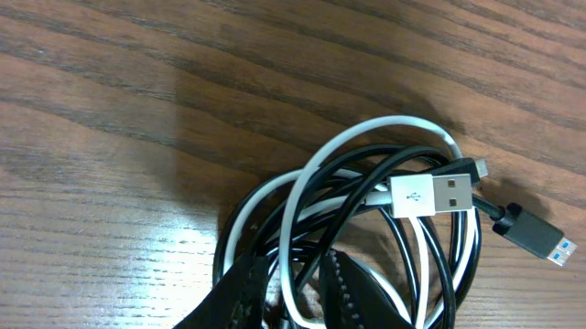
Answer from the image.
Tell me the distance between the camera and pixel <234, 167>. A rough figure will do. Answer in a sentence. -> Pixel <234, 167> is at a depth of 11 centimeters.
Compute the depth of pixel <291, 157> in camera coordinates. A rough figure will do. Answer in a sentence. -> From the viewpoint of this photo, pixel <291, 157> is 11 centimeters away.
Which is nearer to us in this shot, pixel <200, 291> or pixel <168, 49>? Answer in a sentence. -> Between pixel <200, 291> and pixel <168, 49>, the one closer to the camera is pixel <168, 49>.
please estimate depth for pixel <196, 98>
A rough figure will do. Answer in a sentence. -> Pixel <196, 98> is at a depth of 10 centimeters.
What's the camera's distance to pixel <23, 81>? A rough figure will do. Answer in a sentence. -> The camera sees pixel <23, 81> at a depth of 9 centimeters.
Give me the range from the camera to pixel <193, 206>. A rough figure will do. Answer in a sentence. -> The picture puts pixel <193, 206> at a depth of 11 centimeters.
Estimate, in the real 3D scene, the distance from pixel <200, 291> to pixel <23, 81>. A rough figure will do. Answer in a sentence. -> Measured in 3D, the distance from pixel <200, 291> to pixel <23, 81> is 9 centimeters.
